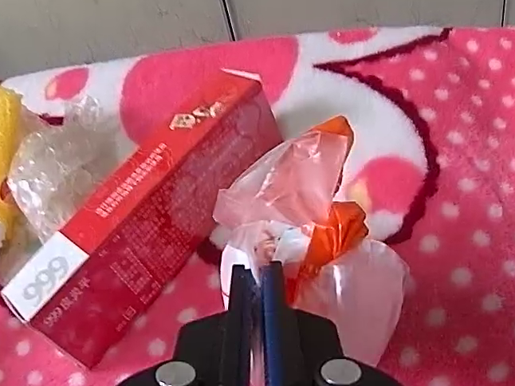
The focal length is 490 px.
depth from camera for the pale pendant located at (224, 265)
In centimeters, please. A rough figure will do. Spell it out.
Can't see any pale pendant.
Give the pixel coordinates of a crumpled plastic wrapper.
(309, 221)
Find the depth of the red box located at (150, 221). In centimeters, please. A rough figure will do. Spell it out.
Eighteen centimetres.
